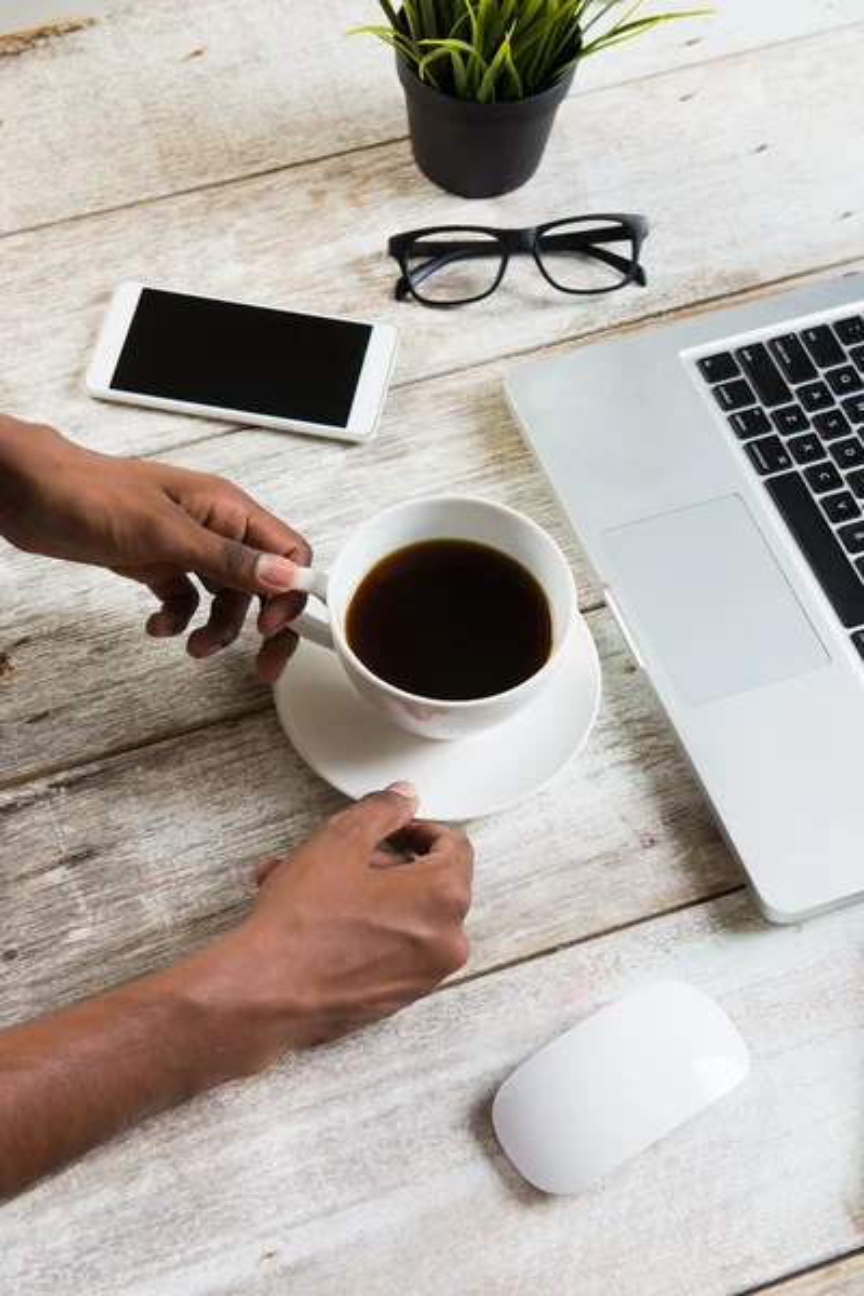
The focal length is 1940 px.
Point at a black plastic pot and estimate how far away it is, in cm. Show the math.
Location: (478, 137)
Endpoints: (411, 132), (547, 141)
Apparent span = sqrt((547 - 411)**2 + (141 - 132)**2) = 136 px
True span ~ 7.1 cm
Distance = focal length * true span / apparent span = 1940 * 7.1 / 136 = 101.3 cm
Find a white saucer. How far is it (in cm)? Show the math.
Location: (426, 761)
Endpoints: (288, 735), (586, 739)
Apparent span = sqrt((586 - 288)**2 + (739 - 735)**2) = 298 px
True span ~ 13.5 cm
Distance = focal length * true span / apparent span = 1940 * 13.5 / 298 = 87.9 cm
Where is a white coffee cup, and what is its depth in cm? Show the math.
Location: (415, 532)
Endpoints: (305, 638), (567, 564)
Apparent span = sqrt((567 - 305)**2 + (638 - 564)**2) = 272 px
True span ~ 12.0 cm
Distance = focal length * true span / apparent span = 1940 * 12.0 / 272 = 85.6 cm
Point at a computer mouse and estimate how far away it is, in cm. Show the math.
Location: (616, 1085)
Endpoints: (508, 1154), (726, 1018)
Apparent span = sqrt((726 - 508)**2 + (1154 - 1018)**2) = 257 px
True span ~ 10.9 cm
Distance = focal length * true span / apparent span = 1940 * 10.9 / 257 = 82.3 cm
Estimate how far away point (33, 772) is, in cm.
90.6
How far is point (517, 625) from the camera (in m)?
0.869
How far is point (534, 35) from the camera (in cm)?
94.3
